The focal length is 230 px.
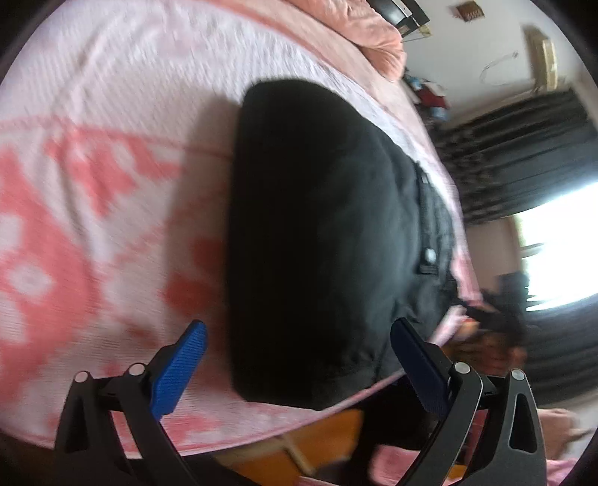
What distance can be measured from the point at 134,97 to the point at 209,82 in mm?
78

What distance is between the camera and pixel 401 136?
1.811ft

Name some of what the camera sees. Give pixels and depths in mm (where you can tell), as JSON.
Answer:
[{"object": "bright window", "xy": [561, 251]}, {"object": "pale fixture", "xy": [544, 60]}, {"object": "bed", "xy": [112, 94]}, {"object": "small pale button", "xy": [431, 257]}, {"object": "black pants", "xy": [318, 239], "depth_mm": 118}, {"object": "dark curtain", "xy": [516, 150]}]

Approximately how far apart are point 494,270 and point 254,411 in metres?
2.528

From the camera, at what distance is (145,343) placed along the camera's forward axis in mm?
105

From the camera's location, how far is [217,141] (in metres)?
0.159

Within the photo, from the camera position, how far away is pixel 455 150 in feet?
6.532

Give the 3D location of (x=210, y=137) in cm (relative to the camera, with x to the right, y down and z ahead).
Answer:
(-6.8, -9.2, 15.5)

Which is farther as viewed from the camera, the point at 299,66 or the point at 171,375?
the point at 299,66

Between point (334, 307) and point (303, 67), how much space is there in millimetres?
397

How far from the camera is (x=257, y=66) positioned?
0.215m

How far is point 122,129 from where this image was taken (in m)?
0.106

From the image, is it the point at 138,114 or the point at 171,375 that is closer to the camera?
the point at 171,375

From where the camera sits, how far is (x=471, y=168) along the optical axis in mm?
1856

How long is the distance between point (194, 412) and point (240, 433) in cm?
4.3

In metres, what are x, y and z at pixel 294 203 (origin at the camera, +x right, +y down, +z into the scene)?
(-0.002, -0.027, 0.123)

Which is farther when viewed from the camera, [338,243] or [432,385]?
[338,243]

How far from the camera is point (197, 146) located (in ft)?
0.482
